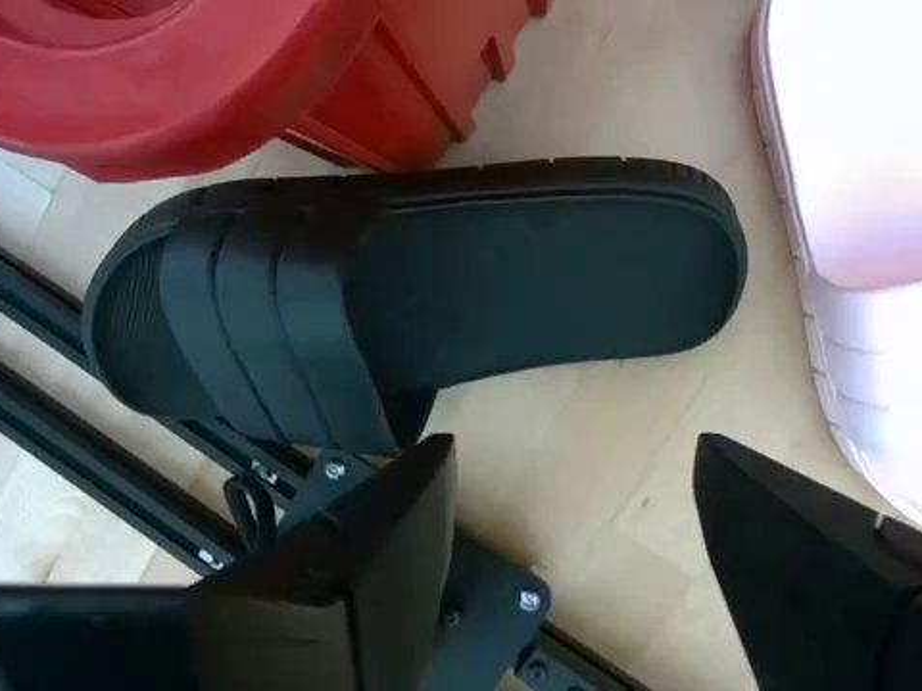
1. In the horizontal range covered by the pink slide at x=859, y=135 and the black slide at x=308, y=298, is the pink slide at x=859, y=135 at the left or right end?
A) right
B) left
A
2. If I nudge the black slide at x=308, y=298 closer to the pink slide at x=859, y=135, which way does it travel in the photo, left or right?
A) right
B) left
A
